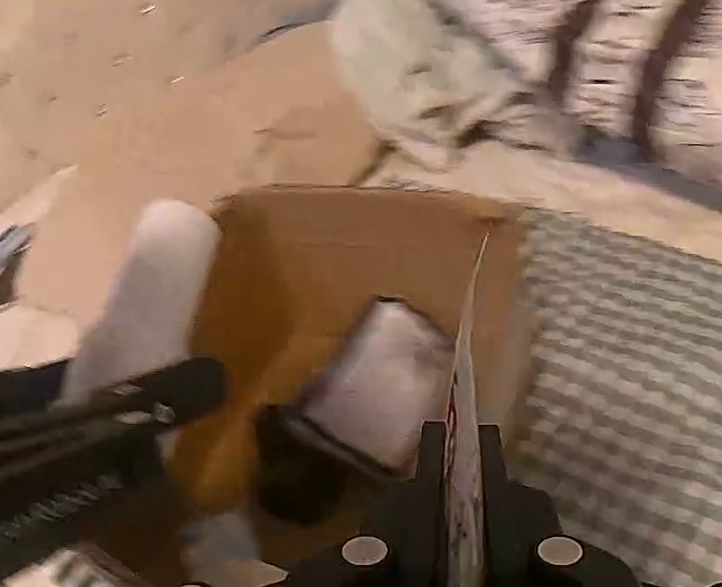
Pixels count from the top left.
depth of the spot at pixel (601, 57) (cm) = 46.4
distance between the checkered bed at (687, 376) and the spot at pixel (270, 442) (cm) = 30.2
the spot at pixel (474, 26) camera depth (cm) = 58.4
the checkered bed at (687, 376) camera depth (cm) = 35.9
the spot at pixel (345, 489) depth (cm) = 35.9
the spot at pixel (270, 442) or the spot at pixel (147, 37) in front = spot at pixel (270, 442)
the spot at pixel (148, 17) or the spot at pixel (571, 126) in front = spot at pixel (571, 126)
